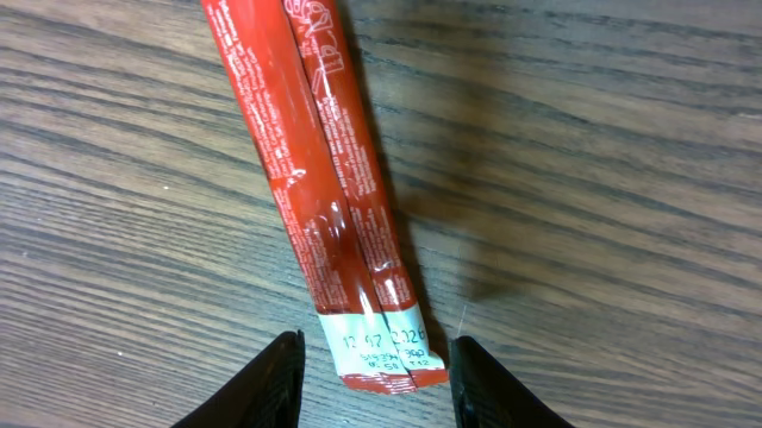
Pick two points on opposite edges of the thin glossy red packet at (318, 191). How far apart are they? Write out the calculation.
Real size ≈ 2.6 cm
Opposite edges: (279, 206), (378, 170)
Apparent size = √((378 - 279)² + (206 - 170)²) = 105 px
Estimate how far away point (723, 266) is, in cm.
9.5
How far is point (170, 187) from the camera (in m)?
0.109
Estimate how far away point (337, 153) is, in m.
0.089
